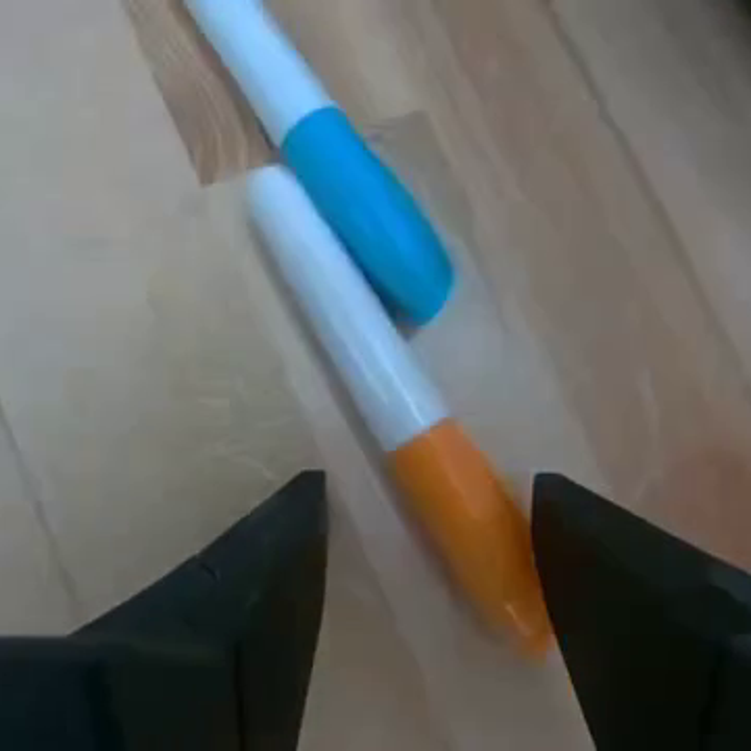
Input: Ranked by vertical place in the image, with rank 1 nearest the top edge, which of the orange-capped white marker at (430, 464) or the blue-capped marker at (361, 205) has the lower-numbered rank?
Output: The blue-capped marker.
Input: Counting pixel rows from the top of the image, which of the blue-capped marker at (361, 205) or the orange-capped white marker at (430, 464) has the lower row index?
Output: The blue-capped marker.
